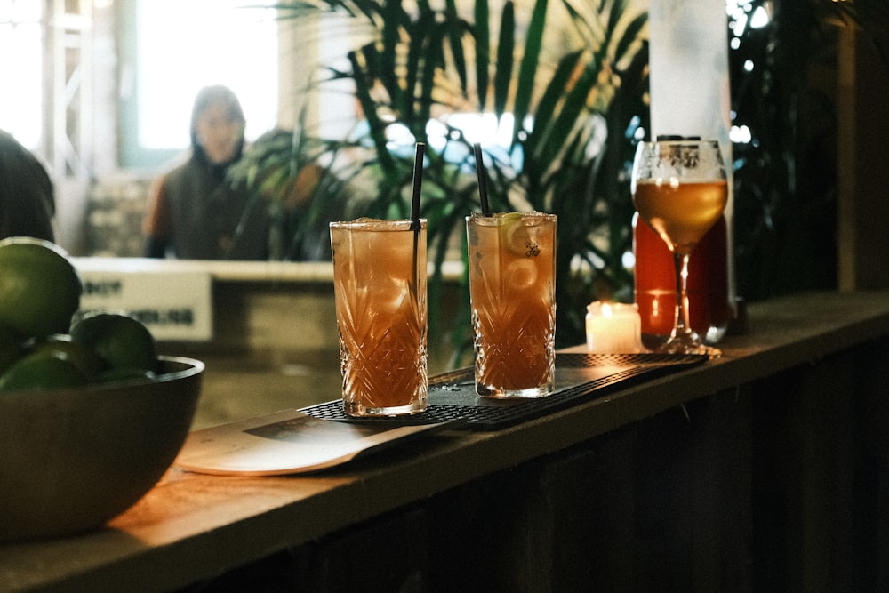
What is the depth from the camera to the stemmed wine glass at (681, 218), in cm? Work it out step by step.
Edge pixels: (684, 137), (672, 354)
Physical size across the line of sight ≈ 20.7 cm
Size in the image = √((684 - 672)² + (354 - 137)²) = 217 px
Focal length ≈ 1900 px
Distance = focal length · physical size / size in the image = 1900 · 20.7 / 217 = 181.2 cm
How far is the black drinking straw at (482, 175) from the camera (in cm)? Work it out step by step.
Edge pixels: (477, 142), (486, 216)
Physical size across the line of sight ≈ 6.0 cm
Size in the image = √((486 - 477)² + (216 - 142)²) = 75 px
Distance = focal length · physical size / size in the image = 1900 · 6.0 / 75 = 152.0 cm
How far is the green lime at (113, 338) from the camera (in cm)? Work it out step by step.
Edge pixels: (72, 340), (155, 342)
Physical size across the line of sight ≈ 5.2 cm
Size in the image = √((155 - 72)² + (342 - 340)²) = 83 px
Distance = focal length · physical size / size in the image = 1900 · 5.2 / 83 = 119.0 cm
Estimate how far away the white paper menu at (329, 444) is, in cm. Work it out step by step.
Edge pixels: (183, 446), (449, 424)
Physical size across the line of sight ≈ 18.9 cm
Size in the image = √((449 - 183)² + (446 - 424)²) = 267 px
Distance = focal length · physical size / size in the image = 1900 · 18.9 / 267 = 134.5 cm
